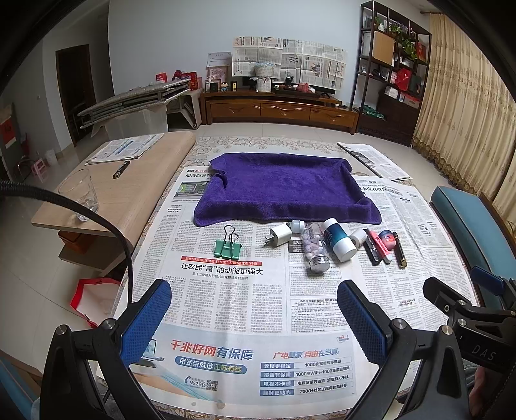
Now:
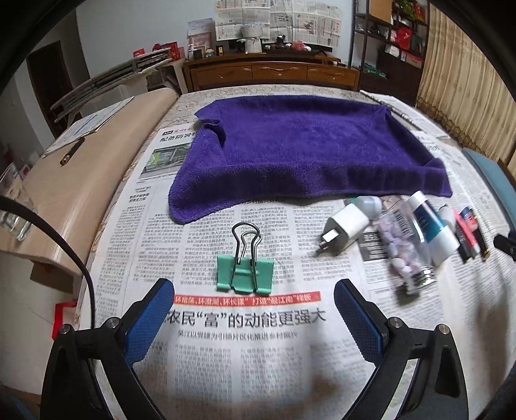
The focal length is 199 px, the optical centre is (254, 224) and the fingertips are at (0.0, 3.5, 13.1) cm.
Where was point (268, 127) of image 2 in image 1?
[255, 177]
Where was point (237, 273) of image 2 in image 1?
[224, 248]
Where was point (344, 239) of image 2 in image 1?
[276, 239]
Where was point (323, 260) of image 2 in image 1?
[267, 249]
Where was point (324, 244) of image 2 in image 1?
[267, 241]
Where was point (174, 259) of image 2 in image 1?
[194, 242]
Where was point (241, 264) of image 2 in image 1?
[226, 243]
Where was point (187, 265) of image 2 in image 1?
[201, 245]
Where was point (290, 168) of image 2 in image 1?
[256, 204]
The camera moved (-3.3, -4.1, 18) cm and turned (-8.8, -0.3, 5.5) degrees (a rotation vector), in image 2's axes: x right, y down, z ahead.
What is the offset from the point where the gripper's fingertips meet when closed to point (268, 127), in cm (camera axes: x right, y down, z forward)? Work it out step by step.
Same point in image 1: (255, 177)
Lens distortion: too large to triangulate
Estimated depth ~ 27.6 cm
Right of the camera ~ 2.1 cm
Down from the camera ~ -14.7 cm
Offset = (right, down, depth) - fingertips = (2.1, -14.7, 27.6) - (0.0, 3.5, 13.1) = (2.1, -18.2, 14.5) cm
Would closing now pinch that exact spot? no
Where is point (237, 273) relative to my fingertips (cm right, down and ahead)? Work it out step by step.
Same point in image 1: (224, 248)
Lens distortion: small
With the camera's turn undone = (224, 248) rotated by (8.8, 0.3, -5.5) degrees = (226, 220)
Parallax in y = 220 - 273 = -53 px
Pixels from centre = 220 - 224 = -4 px
Depth = (focal length * move down - pixels from centre * move ahead) / parallax = (199 * (-4.1) - (-4) * 18) / (-53) = (-815.9 - (-72)) / (-53) = -743.9 / (-53) = 14.0 cm
Right of the camera = (x - centre x) * depth / focal length = (237 - 254) * 14.0 / 199 = -1.2 cm
Down from the camera = (y - centre y) * depth / focal length = (273 - 224) * 14.0 / 199 = 3.4 cm
Offset = (right, down, depth) - fingertips = (-1.2, 3.4, 14.0) - (0.0, 3.5, 13.1) = (-1.2, -0.1, 0.9) cm
Would closing now pinch that exact spot? maybe
